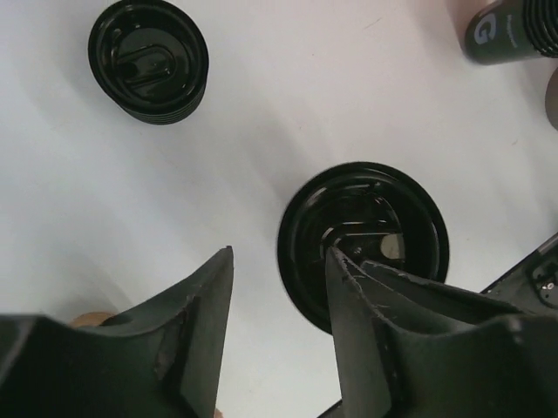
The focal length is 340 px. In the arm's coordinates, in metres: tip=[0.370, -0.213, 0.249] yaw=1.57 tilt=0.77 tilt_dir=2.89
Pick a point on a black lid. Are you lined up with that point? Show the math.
Black lid: at (148, 50)
Going straight down, the gripper lands at: (230, 199)
Error right in the picture ~ -0.070 m
Error up in the picture ~ 0.132 m
Picture right, in the arm's axes = (cos(yaw), sin(yaw)) = (cos(1.57), sin(1.57)) = (0.001, 1.000)
Picture up, in the arm's axes = (-sin(yaw), cos(yaw)) = (-1.000, 0.001)
Move = error right * picture right + error up * picture up = -0.070 * (0.001, 1.000) + 0.132 * (-1.000, 0.001) = (-0.132, -0.070) m
New position = tip + move = (0.370, -0.213) + (-0.132, -0.070) = (0.238, -0.283) m
Length of the move = sqrt((-0.132)**2 + (-0.070)**2) = 0.149 m
Lined up (within 0.02 m)? 0.149 >= 0.02, so no
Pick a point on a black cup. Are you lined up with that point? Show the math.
Black cup: at (510, 30)
Going straight down, the gripper lands at: (230, 199)
Error right in the picture ~ 0.278 m
Error up in the picture ~ 0.171 m
Picture right, in the arm's axes = (cos(yaw), sin(yaw)) = (cos(1.57), sin(1.57)) = (0.001, 1.000)
Picture up, in the arm's axes = (-sin(yaw), cos(yaw)) = (-1.000, 0.001)
Move = error right * picture right + error up * picture up = 0.278 * (0.001, 1.000) + 0.171 * (-1.000, 0.001) = (-0.171, 0.278) m
New position = tip + move = (0.370, -0.213) + (-0.171, 0.278) = (0.199, 0.065) m
Length of the move = sqrt((-0.171)**2 + 0.278**2) = 0.326 m
Lined up (within 0.02 m)? 0.326 >= 0.02, so no
